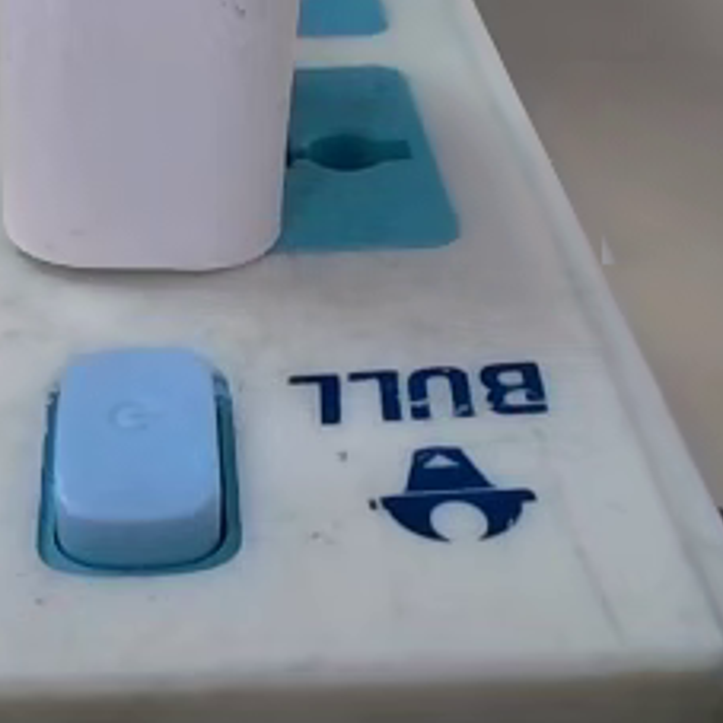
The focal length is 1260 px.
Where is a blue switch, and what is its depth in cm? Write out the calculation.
Pixel: (135, 457)
Opposite edges: (49, 460), (224, 460)
Apparent size = 224 - 49 = 175 px
Real size ~ 1.1 cm
Distance from the camera = focal length * real size / apparent size = 1260 * 1.1 / 175 = 7.9 cm
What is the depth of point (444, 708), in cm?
7.0
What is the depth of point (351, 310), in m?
0.092
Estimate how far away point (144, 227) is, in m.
0.094
